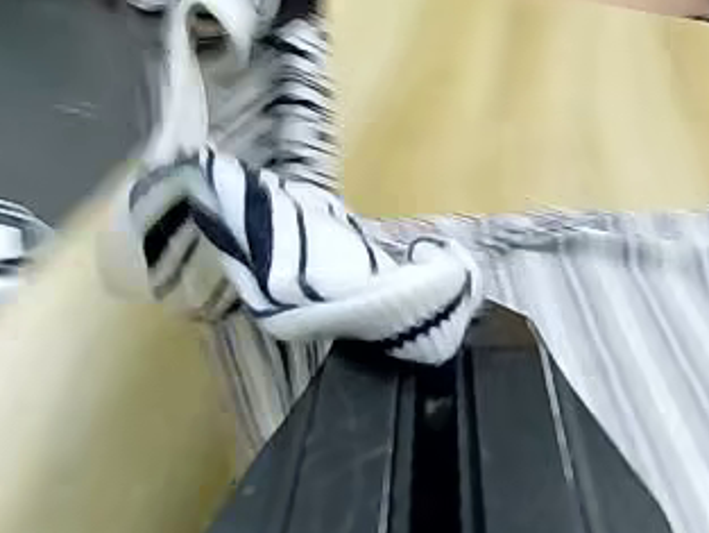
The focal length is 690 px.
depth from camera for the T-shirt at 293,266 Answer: Approximately 74 millimeters.
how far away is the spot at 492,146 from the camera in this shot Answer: 409 millimeters, roughly.
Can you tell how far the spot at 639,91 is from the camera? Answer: I'd say 481 millimeters.
